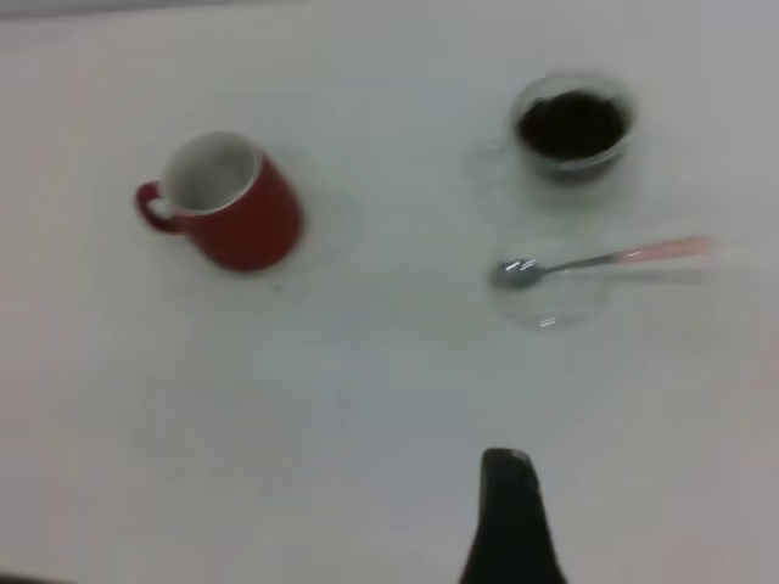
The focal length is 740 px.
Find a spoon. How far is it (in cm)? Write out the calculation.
Location: (515, 274)
Edges: (494, 278), (710, 242)
Size in the image = √((710 - 494)² + (278 - 242)²) = 219 px
Actual size ≈ 15.3 cm
Depth = focal length × actual size / size in the image = 740 × 15.3 / 219 = 51.7 cm
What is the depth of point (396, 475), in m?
0.499
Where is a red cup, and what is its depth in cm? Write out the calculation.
Location: (231, 201)
Edges: (174, 154), (276, 262)
Size in the image = √((276 - 174)² + (262 - 154)²) = 149 px
Actual size ≈ 11.1 cm
Depth = focal length × actual size / size in the image = 740 × 11.1 / 149 = 55.1 cm
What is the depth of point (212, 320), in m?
0.589
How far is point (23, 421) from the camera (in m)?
0.585
